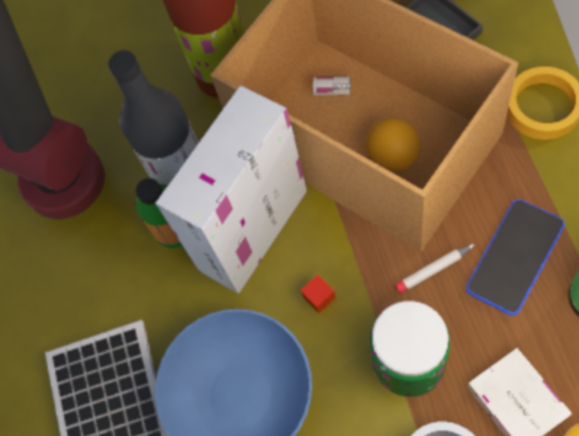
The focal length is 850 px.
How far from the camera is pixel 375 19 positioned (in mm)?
1077

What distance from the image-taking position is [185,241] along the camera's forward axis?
99.7cm

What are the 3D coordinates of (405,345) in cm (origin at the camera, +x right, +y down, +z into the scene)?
(12.5, 13.7, 91.9)

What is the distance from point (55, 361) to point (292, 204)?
36.1 centimetres

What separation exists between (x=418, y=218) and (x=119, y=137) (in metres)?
0.461

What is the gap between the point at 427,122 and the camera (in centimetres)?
114.7

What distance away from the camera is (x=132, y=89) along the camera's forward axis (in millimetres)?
908

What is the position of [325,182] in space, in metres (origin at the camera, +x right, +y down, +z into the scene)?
(0.046, -0.046, 1.084)

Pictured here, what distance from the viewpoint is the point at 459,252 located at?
106.2 cm

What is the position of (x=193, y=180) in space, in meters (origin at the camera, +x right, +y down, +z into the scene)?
(-0.103, -0.040, 0.911)

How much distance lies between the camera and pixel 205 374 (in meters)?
1.046

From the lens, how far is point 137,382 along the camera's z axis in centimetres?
104.1

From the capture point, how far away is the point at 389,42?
1103mm

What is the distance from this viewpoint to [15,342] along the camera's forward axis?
3.605ft
